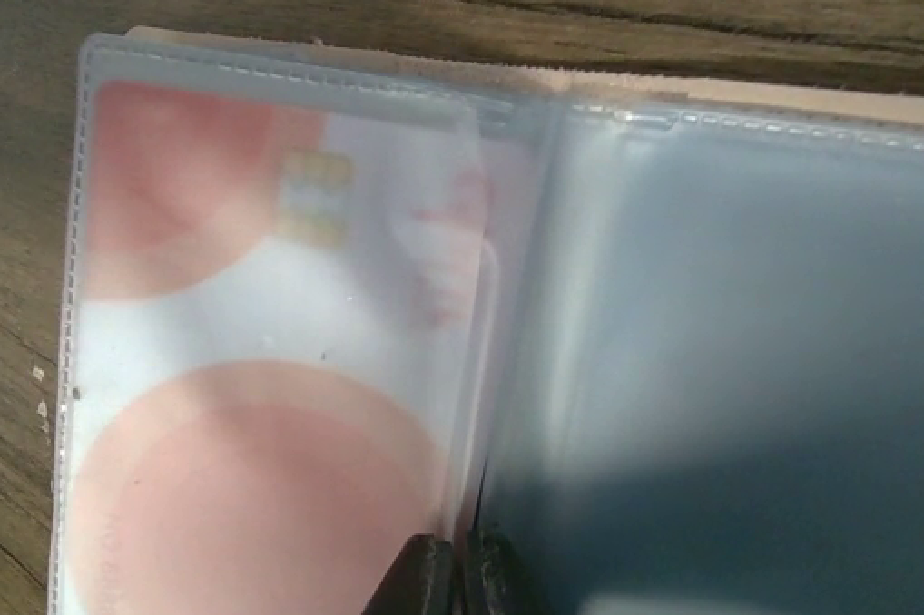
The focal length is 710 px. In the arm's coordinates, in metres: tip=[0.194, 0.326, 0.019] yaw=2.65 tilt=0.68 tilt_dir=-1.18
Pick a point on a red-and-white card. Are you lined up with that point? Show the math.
Red-and-white card: at (260, 434)
Where the gripper would land if it went straight down: (458, 578)
Gap right in the picture ≈ -0.025 m
Gap up in the picture ≈ 0.019 m
Picture right, in the arm's axes = (cos(yaw), sin(yaw)) = (cos(2.65), sin(2.65)) = (-0.882, 0.472)
Picture up, in the arm's axes = (-sin(yaw), cos(yaw)) = (-0.472, -0.882)
Move = gap right × picture right + gap up × picture up = -0.025 × (-0.882, 0.472) + 0.019 × (-0.472, -0.882) = (0.013, -0.029) m
New position = tip + move = (0.194, 0.326) + (0.013, -0.029) = (0.207, 0.297) m
Distance to move = √(0.013² + (-0.029)²) = 0.032 m
Lined up (within 0.02 m)? 0.032 ≥ 0.02, so no
